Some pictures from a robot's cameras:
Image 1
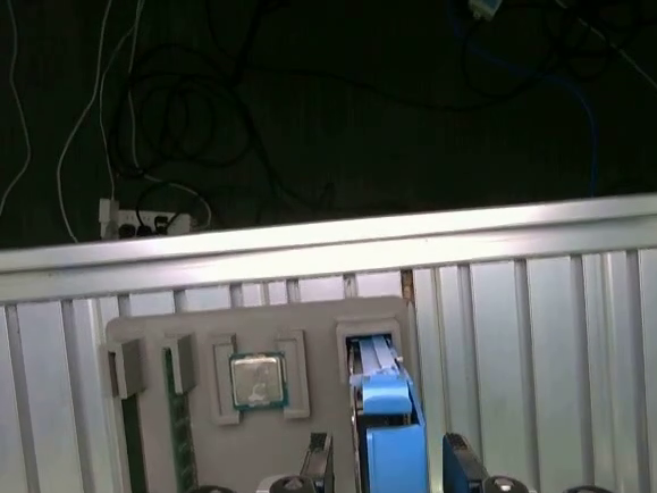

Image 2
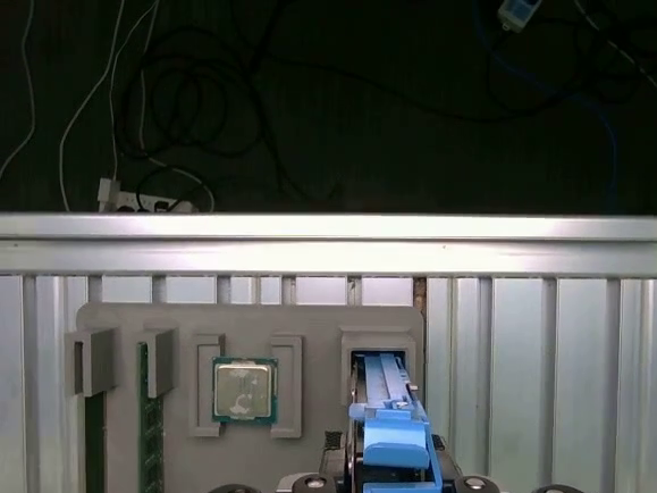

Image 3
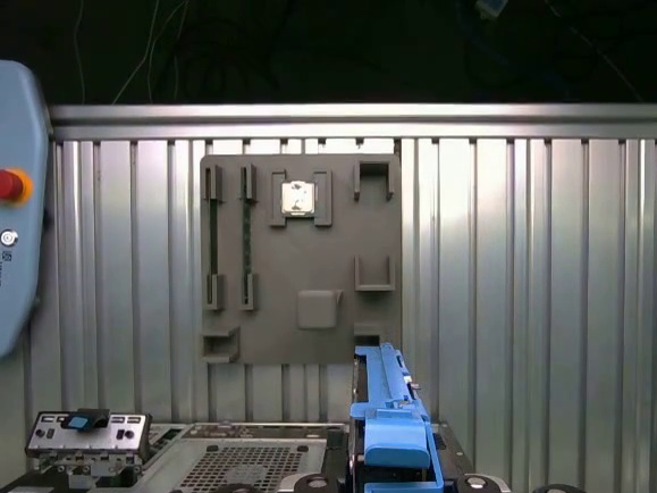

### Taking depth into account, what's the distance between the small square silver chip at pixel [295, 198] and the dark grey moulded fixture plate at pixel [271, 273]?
About 8.1 cm.

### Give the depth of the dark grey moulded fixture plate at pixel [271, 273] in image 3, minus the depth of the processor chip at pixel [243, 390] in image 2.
21.1 cm.

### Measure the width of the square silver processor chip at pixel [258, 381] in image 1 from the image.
About 3.5 cm.

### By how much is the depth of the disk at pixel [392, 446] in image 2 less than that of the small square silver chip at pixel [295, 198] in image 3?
32.8 cm.

